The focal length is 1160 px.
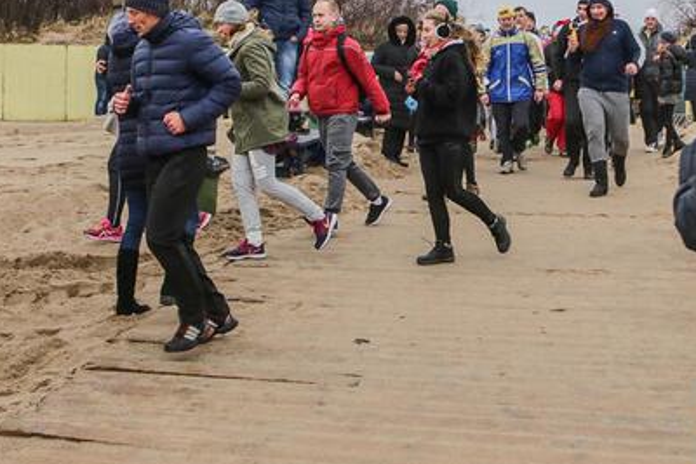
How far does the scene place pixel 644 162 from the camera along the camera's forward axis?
16.2 m

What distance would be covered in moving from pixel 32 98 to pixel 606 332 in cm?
2267

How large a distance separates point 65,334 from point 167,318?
58 cm

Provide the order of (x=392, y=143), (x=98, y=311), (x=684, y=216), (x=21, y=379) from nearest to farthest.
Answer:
(x=684, y=216)
(x=21, y=379)
(x=98, y=311)
(x=392, y=143)

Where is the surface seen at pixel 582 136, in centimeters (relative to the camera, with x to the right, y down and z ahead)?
(289, -118, 1413)

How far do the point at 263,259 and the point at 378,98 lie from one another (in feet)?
5.36

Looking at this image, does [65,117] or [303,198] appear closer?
[303,198]

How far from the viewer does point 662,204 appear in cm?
1151

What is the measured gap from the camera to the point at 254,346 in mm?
5958

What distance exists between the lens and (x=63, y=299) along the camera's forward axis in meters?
7.62

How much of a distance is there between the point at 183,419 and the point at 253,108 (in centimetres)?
353

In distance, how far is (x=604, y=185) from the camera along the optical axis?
40.1 ft

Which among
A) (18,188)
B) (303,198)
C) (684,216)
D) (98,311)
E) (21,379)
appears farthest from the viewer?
(18,188)

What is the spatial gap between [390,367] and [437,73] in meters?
3.00

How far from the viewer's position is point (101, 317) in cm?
698

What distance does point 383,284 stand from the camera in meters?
7.58

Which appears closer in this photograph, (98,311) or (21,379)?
(21,379)

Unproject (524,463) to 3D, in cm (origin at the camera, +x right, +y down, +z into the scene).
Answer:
(66, 86, 431)

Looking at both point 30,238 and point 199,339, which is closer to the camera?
point 199,339

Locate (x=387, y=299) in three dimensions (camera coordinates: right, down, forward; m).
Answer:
(0.24, 0.41, 7.09)

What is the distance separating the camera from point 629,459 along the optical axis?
4349 mm

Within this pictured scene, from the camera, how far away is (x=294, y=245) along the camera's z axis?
901 centimetres

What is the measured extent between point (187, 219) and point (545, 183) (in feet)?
27.8
